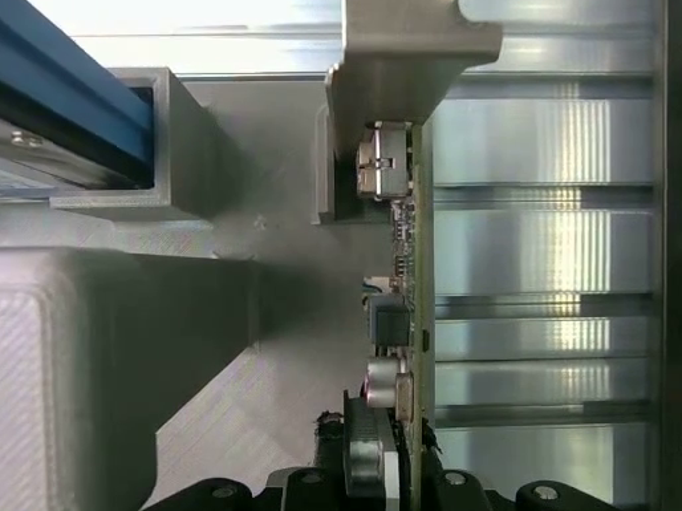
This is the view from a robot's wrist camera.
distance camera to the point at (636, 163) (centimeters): 19
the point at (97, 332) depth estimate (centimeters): 5
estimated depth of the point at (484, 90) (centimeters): 19
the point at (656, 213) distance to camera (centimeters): 18
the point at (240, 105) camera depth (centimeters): 19
